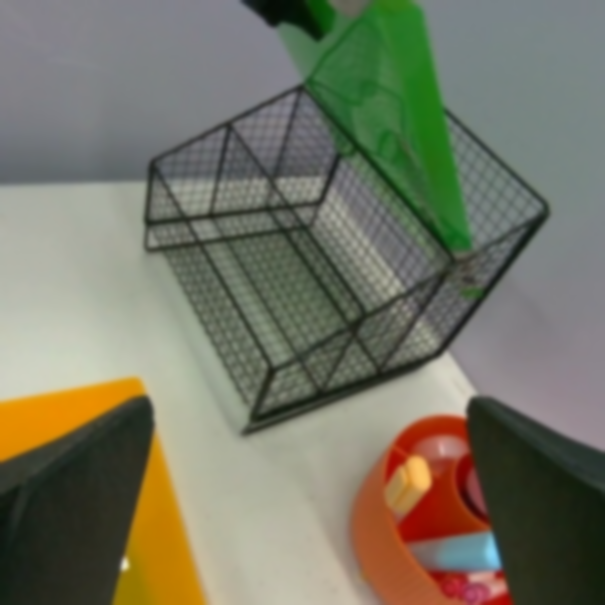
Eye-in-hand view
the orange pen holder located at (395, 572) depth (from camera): 36.7 centimeters
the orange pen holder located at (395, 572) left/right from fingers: right: 5.8 centimeters
